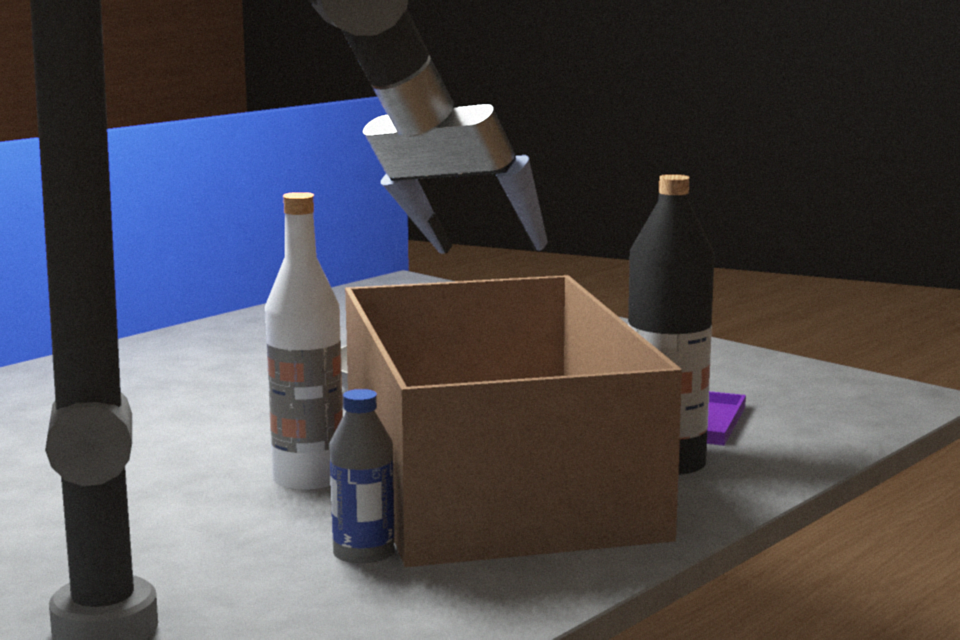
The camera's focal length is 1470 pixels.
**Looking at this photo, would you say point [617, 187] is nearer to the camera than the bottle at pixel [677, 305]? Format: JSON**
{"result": false}

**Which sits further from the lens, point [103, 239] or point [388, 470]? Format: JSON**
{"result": "point [388, 470]"}

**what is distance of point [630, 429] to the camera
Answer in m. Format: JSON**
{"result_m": 1.35}

